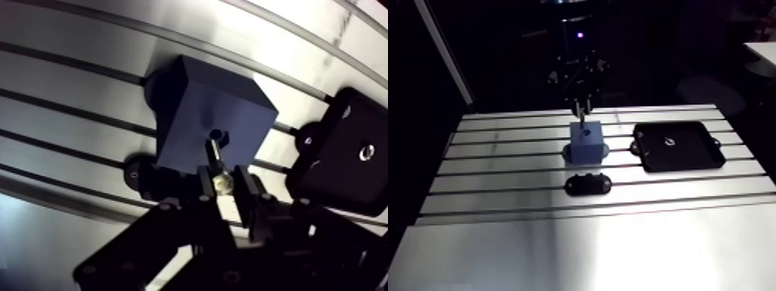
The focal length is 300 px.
Which is more close to camera, the spot at x=35, y=89 or the blue block at pixel x=211, y=124?
The blue block at pixel x=211, y=124 is in front.
Which is more close to camera, the spot at x=299, y=180 or the spot at x=201, y=26?
The spot at x=201, y=26 is in front.
Which is more close to camera, the spot at x=142, y=123 or the spot at x=218, y=22?
The spot at x=218, y=22 is in front.
Which is more close to camera, the spot at x=182, y=110 or the spot at x=232, y=50?
The spot at x=182, y=110 is in front.
